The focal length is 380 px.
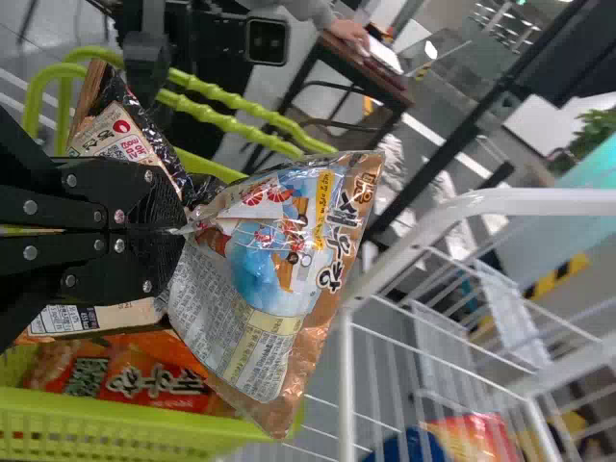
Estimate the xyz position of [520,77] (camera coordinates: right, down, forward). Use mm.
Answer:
(857, -626, 1549)

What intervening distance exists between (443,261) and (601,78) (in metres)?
1.529

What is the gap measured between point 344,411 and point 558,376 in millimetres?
263

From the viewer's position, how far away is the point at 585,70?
56.14 inches

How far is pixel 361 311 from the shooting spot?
6.462 ft

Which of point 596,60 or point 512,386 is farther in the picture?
point 596,60

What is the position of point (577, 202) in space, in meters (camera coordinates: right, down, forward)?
(0.193, -0.019, 0.273)

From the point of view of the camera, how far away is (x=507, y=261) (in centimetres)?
211.0

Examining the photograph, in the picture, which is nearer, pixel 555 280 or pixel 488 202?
pixel 488 202

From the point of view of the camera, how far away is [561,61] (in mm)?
1446

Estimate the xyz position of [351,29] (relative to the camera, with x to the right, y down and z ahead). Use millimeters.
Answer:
(123, -624, 1176)

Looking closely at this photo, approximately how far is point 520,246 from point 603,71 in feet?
3.097

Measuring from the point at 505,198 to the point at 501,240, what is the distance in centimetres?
190.8

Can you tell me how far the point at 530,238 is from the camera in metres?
1.998

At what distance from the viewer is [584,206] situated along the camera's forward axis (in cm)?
27.5

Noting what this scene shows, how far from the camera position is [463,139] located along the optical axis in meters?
1.751

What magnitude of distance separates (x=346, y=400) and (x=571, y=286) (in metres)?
1.825

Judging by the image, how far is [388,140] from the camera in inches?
159.42

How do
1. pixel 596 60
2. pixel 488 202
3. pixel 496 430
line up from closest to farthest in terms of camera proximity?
1. pixel 488 202
2. pixel 496 430
3. pixel 596 60

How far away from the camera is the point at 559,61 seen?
1.449m

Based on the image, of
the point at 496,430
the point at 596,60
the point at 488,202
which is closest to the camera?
the point at 488,202

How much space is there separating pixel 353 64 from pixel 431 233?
933mm

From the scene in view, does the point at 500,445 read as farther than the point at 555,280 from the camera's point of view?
No
